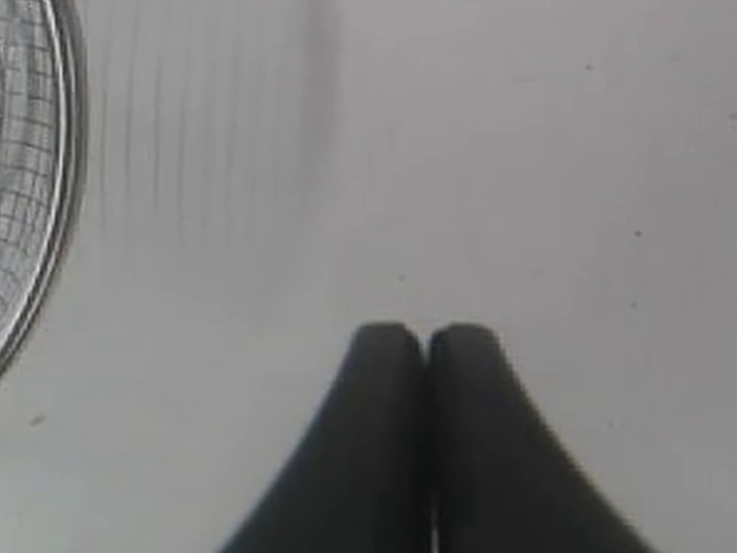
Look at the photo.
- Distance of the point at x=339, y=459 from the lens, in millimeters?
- 95 millimeters
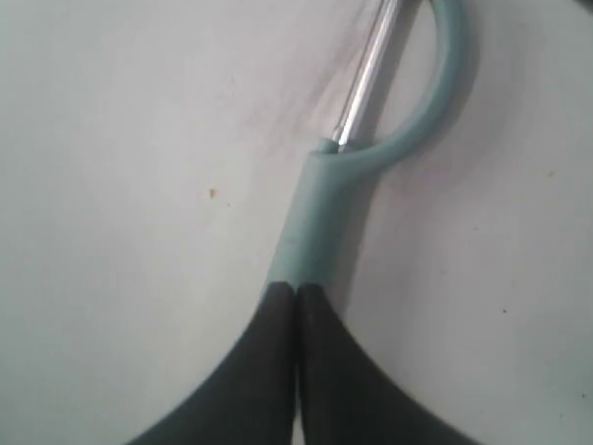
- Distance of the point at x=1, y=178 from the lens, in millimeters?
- 175 millimeters
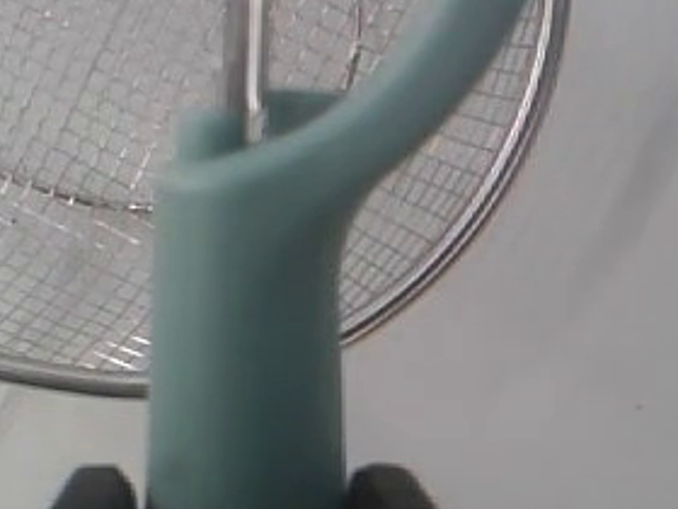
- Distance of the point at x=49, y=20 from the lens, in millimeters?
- 331 millimeters
